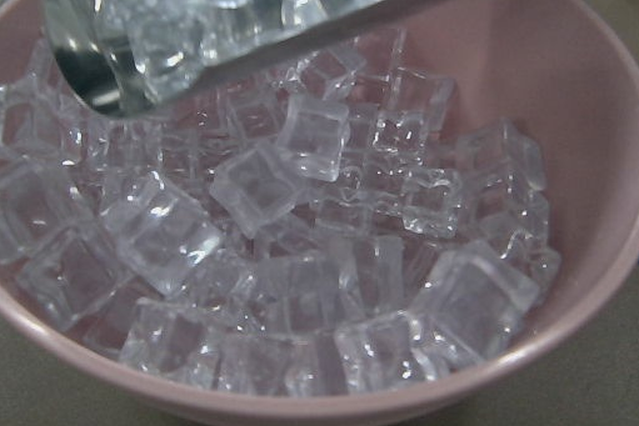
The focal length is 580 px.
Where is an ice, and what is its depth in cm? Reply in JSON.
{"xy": [265, 176], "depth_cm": 19.9}
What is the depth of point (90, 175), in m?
0.19
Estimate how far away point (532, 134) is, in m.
0.21
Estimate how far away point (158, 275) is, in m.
0.16
